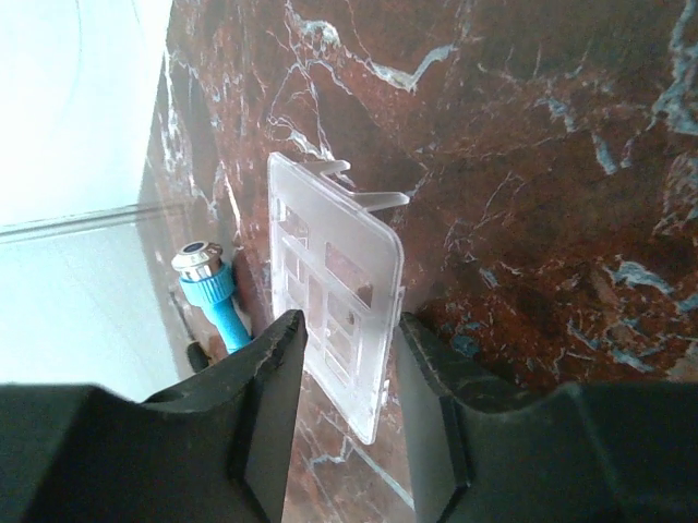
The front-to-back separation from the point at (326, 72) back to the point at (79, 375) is 72.7 cm.
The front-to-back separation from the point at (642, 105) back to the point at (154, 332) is 87.1 cm.
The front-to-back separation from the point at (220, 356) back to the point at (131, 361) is 46.7 cm.
